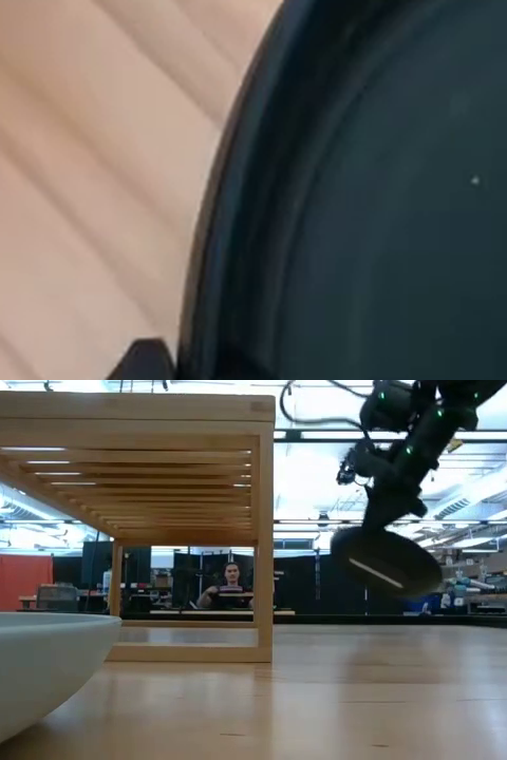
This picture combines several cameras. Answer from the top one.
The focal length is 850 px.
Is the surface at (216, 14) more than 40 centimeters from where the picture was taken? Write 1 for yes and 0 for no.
0
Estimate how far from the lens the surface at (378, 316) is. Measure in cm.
14.1
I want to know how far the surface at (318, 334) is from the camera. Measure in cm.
13.6
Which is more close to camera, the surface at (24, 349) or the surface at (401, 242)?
surface at (401, 242)
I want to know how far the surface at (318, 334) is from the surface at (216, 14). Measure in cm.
17.4
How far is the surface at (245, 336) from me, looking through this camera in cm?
12.5
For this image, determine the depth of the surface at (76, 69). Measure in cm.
27.7
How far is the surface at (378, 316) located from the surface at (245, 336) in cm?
2.7
